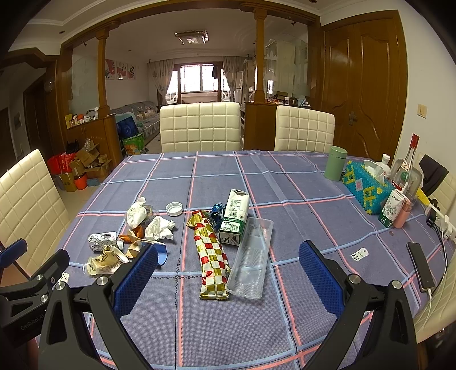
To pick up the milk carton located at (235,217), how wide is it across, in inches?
1.6 in
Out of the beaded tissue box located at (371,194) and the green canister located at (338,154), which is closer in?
the beaded tissue box
